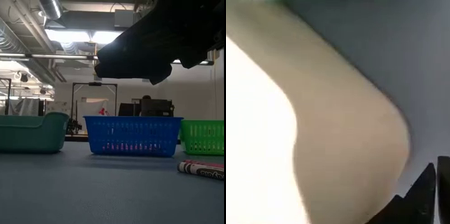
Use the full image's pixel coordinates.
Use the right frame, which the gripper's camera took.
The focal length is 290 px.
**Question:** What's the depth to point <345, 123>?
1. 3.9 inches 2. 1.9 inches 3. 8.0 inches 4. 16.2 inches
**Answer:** 1.

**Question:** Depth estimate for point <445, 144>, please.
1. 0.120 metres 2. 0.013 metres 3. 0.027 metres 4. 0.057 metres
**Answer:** 1.

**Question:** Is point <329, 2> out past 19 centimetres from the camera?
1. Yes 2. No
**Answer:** 2.

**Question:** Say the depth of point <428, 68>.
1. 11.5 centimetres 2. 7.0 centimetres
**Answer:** 1.

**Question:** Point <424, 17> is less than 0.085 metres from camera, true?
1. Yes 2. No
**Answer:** 2.

